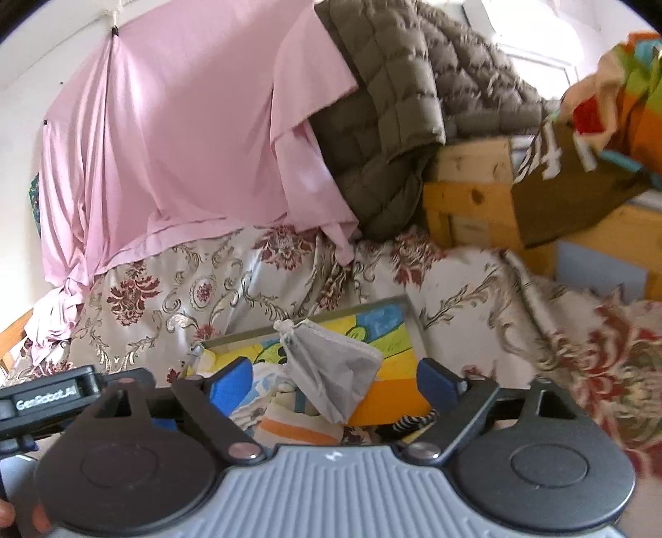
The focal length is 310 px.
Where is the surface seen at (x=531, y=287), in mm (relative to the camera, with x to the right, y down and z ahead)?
(198, 1, 265)

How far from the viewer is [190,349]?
487 mm

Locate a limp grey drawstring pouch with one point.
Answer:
(331, 368)

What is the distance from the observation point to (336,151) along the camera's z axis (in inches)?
25.72

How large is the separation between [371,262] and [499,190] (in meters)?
0.293

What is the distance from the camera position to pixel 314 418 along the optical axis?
243 millimetres

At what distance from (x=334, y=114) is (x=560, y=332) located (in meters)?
0.613

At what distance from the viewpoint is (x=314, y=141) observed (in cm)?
64.1

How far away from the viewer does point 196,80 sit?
771 millimetres

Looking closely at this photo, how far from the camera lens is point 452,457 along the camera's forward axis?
2.18 inches

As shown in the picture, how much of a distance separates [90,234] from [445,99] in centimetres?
107.3

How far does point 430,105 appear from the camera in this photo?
0.430m

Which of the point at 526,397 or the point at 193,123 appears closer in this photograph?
the point at 526,397

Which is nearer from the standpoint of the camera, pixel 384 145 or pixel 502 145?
pixel 502 145

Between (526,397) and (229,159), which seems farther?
(229,159)

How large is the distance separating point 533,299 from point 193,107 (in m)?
1.031

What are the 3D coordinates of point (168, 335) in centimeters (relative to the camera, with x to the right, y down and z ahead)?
(-30.7, 8.8, 50.0)

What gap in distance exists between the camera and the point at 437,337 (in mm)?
339
